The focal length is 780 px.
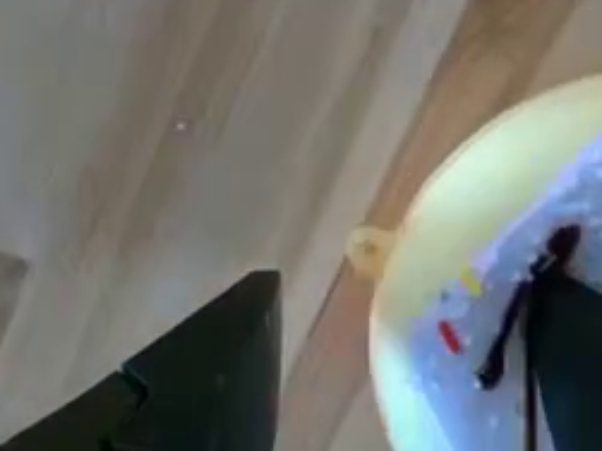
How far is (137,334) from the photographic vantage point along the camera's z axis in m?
0.127

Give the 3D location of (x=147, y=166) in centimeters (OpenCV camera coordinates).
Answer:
(-2.3, -0.9, 11.8)

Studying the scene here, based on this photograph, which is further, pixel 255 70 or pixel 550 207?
pixel 255 70

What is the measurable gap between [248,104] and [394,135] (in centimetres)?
2.4

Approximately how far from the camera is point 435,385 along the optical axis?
0.098 meters

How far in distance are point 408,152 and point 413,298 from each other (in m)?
0.033

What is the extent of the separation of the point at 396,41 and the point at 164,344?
60 mm

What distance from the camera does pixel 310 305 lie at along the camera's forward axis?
13.1 cm

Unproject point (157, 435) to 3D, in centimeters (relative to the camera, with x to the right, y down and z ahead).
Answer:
(-1.2, 1.7, 6.6)

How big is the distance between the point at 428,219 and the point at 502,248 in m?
0.013

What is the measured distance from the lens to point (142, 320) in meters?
0.127

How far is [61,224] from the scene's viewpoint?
119mm

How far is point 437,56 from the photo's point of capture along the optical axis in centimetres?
12.0

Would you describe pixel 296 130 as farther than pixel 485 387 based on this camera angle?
Yes

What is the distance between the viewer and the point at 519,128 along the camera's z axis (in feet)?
0.338

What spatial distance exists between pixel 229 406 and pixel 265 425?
17mm

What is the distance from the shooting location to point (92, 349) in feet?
0.416

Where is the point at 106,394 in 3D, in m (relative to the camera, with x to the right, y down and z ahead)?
(-0.018, 0.015, 0.073)

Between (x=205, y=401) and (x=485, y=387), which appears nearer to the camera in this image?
(x=205, y=401)

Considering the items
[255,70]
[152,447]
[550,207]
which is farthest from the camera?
[255,70]

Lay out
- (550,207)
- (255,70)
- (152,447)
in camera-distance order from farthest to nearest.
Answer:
(255,70)
(550,207)
(152,447)

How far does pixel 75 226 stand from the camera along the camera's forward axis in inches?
4.70

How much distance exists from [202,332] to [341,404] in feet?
0.192
